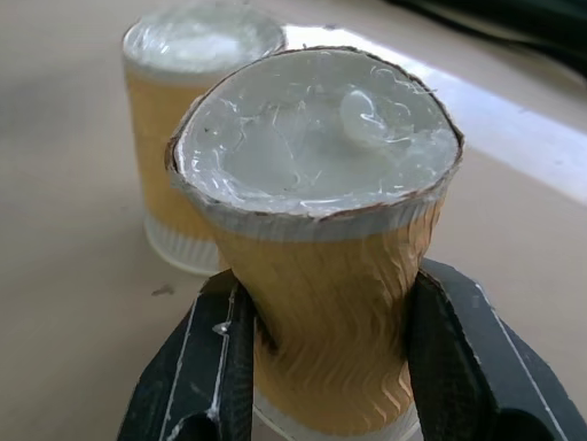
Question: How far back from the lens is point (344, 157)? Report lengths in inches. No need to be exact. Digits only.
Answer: 3

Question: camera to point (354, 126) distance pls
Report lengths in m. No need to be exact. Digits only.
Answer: 0.08

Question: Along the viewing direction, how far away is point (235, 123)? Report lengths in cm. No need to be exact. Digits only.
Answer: 9

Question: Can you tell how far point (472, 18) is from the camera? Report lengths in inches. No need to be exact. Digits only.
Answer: 14

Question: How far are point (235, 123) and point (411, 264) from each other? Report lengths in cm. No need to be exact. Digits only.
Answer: 4

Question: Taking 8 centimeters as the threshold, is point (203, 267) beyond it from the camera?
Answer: yep

